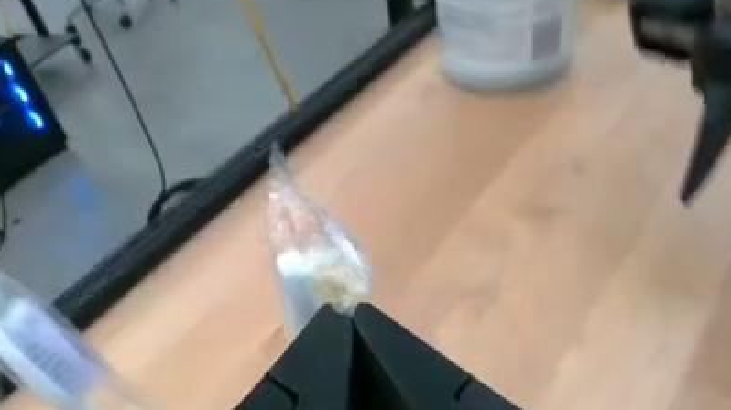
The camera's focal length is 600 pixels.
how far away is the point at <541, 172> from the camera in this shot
41 cm

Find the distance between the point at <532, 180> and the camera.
40 cm

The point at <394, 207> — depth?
40 cm

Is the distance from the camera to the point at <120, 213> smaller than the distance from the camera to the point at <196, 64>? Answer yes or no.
yes

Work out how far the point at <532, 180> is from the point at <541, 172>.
1 cm

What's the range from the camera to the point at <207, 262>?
39 cm

